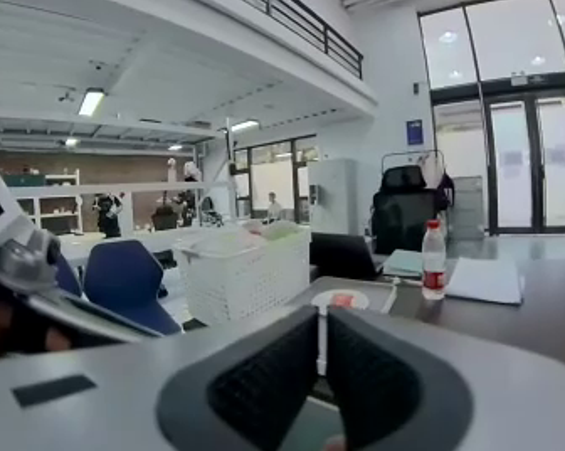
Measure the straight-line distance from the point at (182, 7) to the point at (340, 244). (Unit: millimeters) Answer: ~2069 mm
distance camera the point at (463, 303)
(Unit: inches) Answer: ~23.1 in
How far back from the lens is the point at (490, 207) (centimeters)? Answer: ~331.9 cm
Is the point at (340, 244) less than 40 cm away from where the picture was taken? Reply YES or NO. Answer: NO
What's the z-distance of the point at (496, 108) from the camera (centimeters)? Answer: ~295.6 cm
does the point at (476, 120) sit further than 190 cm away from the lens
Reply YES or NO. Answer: YES
